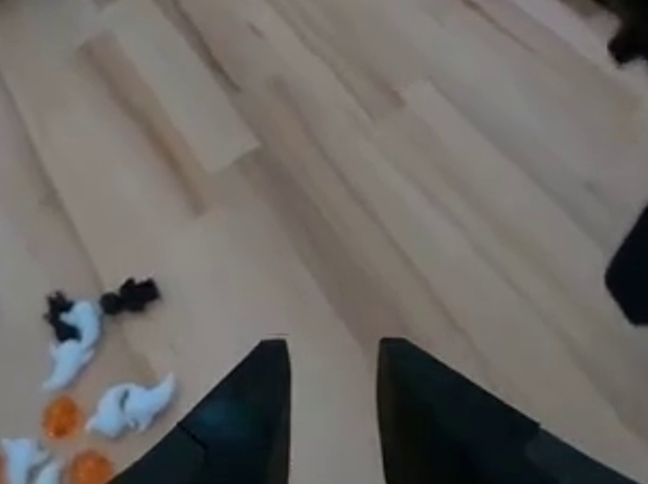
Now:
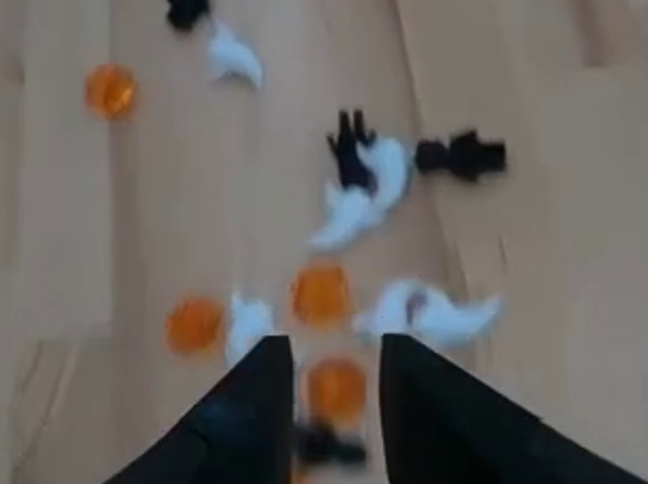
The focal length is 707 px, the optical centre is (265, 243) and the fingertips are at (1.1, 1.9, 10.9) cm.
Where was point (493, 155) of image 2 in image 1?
[148, 289]
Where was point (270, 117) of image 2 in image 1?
[3, 317]
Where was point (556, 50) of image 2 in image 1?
[173, 212]
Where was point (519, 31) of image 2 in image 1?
[148, 208]
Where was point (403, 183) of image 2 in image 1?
[98, 326]
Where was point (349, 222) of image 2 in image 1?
[69, 364]
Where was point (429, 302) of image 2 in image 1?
[131, 393]
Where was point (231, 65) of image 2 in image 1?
out of view
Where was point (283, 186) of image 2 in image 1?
[20, 358]
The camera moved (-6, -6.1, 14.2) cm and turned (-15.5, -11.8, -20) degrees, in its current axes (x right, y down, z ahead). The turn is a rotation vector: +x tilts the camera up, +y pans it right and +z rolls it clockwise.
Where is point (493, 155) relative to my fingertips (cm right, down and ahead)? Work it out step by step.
In image 1: (148, 289)
Lens distortion: small
Without the rotation = (148, 289) rotated by (15.5, 11.8, 20) degrees = (317, 81)
Parallax in x = 317 - 493 = -176 px
Pixels from centre = 317 - 265 = 52 px
Depth = (focal length * move right - pixels from centre * move ahead) / parallax = (707 * (-6) - 52 * 14.2) / (-176) = (-4242 - 738.4) / (-176) = -4980.4 / (-176) = 28.3 cm
Right of the camera = (x - centre x) * depth / focal length = (493 - 265) * 28.3 / 707 = 9.1 cm
Down from the camera = (y - centre y) * depth / focal length = (155 - 243) * 28.3 / 707 = -3.5 cm
Offset = (right, down, depth) - fingertips = (9.1, -3.5, 28.3) - (1.1, 1.9, 10.9) = (8.0, -5.4, 17.4) cm
Between the fingers? no
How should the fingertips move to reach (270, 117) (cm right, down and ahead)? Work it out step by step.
In image 1: (3, 317)
Lens distortion: small
Without the rotation = (3, 317) rotated by (15.5, 11.8, 20) degrees = (177, 62)
Parallax in x = 177 - 270 = -93 px
Pixels from centre = 177 - 265 = -88 px
Depth = (focal length * move right - pixels from centre * move ahead) / parallax = (707 * (-6) - (-88) * 14.2) / (-93) = (-4242 - (-1249.6)) / (-93) = -2992.4 / (-93) = 32.2 cm
Right of the camera = (x - centre x) * depth / focal length = (270 - 265) * 32.2 / 707 = 0.2 cm
Down from the camera = (y - centre y) * depth / focal length = (117 - 243) * 32.2 / 707 = -5.7 cm
Offset = (right, down, depth) - fingertips = (0.2, -5.7, 32.2) - (1.1, 1.9, 10.9) = (-0.9, -7.6, 21.3) cm
Between the fingers? no
